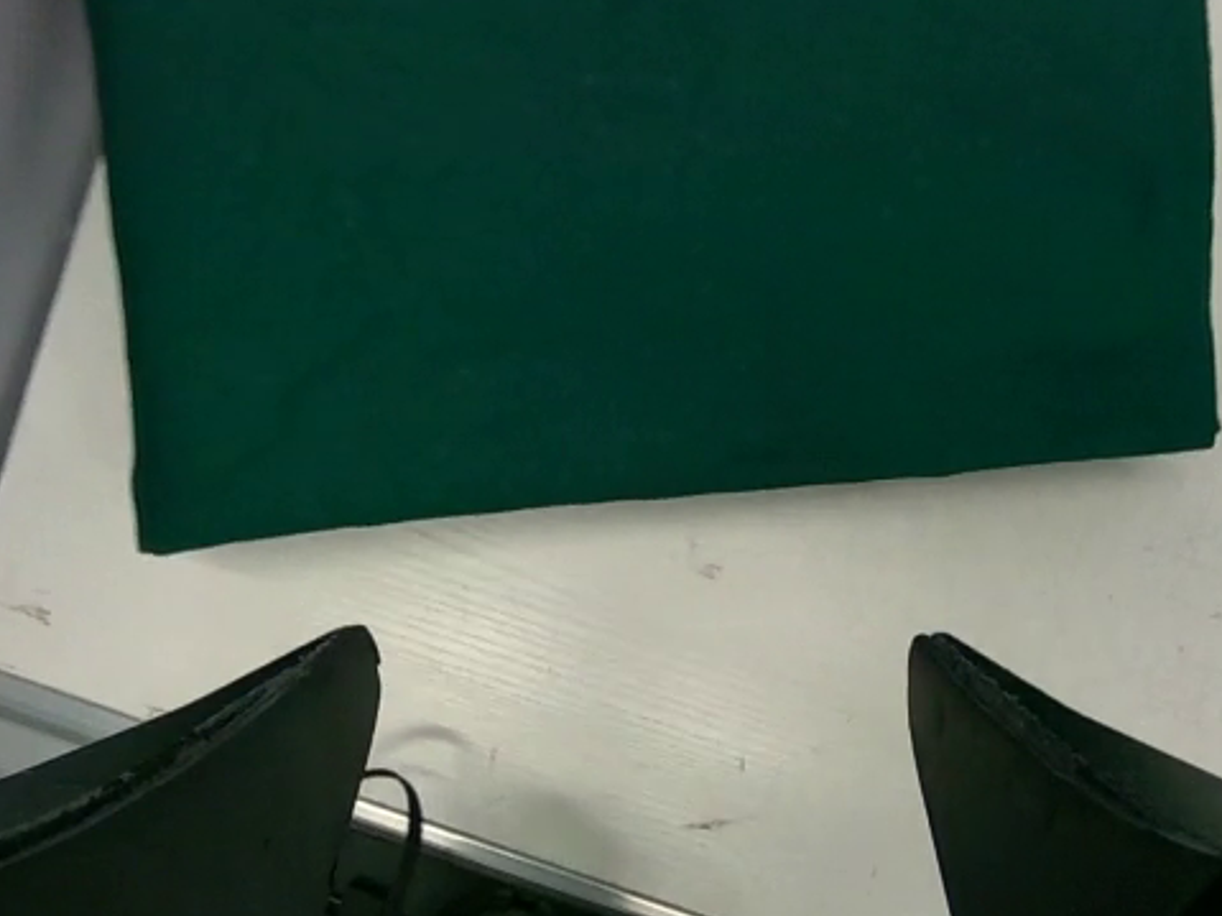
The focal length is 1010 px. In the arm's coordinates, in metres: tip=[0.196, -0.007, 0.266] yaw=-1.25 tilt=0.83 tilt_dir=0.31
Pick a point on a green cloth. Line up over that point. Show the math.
Green cloth: pixel (511, 210)
Where the gripper would land: (666, 544)
Error right in the image ~ -0.051 m
Error up in the image ~ 0.114 m
Image right, in the arm's axes = (cos(yaw), sin(yaw)) = (cos(-1.25), sin(-1.25)) = (0.315, -0.949)
Image up, in the arm's axes = (-sin(yaw), cos(yaw)) = (0.949, 0.315)
Move = error right * image right + error up * image up = -0.051 * (0.315, -0.949) + 0.114 * (0.949, 0.315) = (0.092, 0.084) m
New position = tip + move = (0.196, -0.007) + (0.092, 0.084) = (0.288, 0.077) m
Length of the move = sqrt(0.092**2 + 0.084**2) = 0.125 m
Lined up before moving (within 0.02 m)? 0.125 >= 0.02, so no
